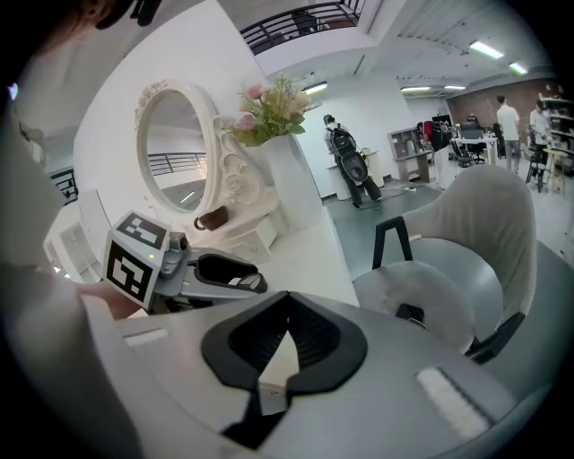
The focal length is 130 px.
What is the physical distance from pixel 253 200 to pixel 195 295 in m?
0.36

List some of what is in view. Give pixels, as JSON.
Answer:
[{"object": "oval mirror", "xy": [174, 153]}]

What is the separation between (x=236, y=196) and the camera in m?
0.44

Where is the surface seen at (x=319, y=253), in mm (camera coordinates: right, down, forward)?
(53, 48, 238)

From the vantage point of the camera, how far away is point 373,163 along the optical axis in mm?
2530

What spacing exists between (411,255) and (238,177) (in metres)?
0.76

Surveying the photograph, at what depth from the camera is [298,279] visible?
0.20 meters

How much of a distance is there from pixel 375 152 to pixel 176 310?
3.50 meters

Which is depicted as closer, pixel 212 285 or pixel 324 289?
pixel 212 285

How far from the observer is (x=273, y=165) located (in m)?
0.32

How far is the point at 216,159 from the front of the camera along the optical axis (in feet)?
1.27

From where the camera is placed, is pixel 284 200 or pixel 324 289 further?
pixel 284 200

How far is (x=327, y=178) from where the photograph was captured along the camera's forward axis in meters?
2.82

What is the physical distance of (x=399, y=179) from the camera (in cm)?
252.3

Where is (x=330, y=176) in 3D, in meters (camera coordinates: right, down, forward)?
(0.881, -1.108, 2.798)

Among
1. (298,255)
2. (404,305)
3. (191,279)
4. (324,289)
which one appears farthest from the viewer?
(404,305)

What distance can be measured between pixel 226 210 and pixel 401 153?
364.9 cm

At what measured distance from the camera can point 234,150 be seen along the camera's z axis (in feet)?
1.25
